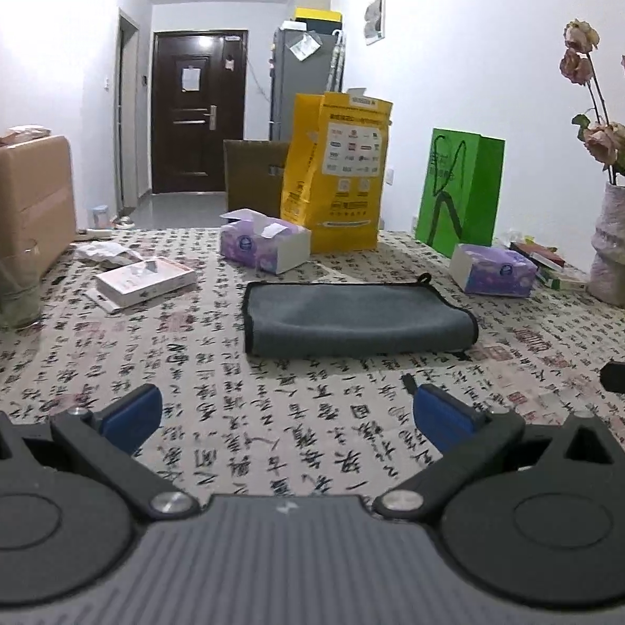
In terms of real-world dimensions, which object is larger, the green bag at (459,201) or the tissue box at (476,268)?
The green bag.
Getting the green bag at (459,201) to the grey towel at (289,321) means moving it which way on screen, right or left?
Left.
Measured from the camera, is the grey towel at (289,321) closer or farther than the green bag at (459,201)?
Closer.
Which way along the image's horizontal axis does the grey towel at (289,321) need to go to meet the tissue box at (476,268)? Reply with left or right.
Right.
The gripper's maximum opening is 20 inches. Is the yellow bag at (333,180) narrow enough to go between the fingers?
Yes.
